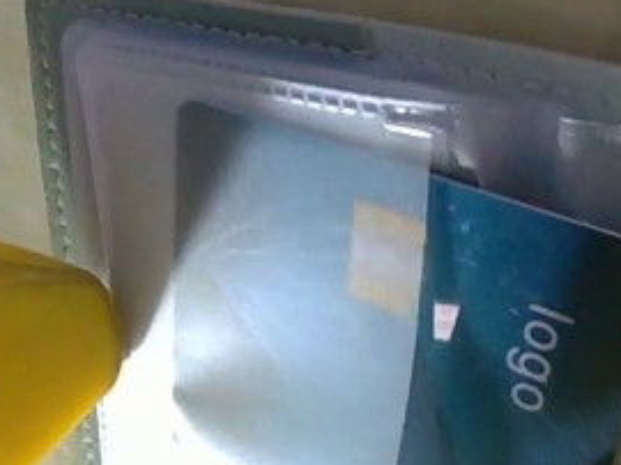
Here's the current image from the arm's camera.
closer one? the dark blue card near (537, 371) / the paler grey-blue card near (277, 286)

The dark blue card

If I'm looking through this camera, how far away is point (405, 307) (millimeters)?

About 94 mm

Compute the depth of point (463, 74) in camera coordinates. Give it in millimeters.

About 84 mm

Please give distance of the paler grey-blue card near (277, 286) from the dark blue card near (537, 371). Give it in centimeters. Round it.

About 4 cm

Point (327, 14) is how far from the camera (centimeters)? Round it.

About 10 cm

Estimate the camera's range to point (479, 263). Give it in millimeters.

About 84 mm

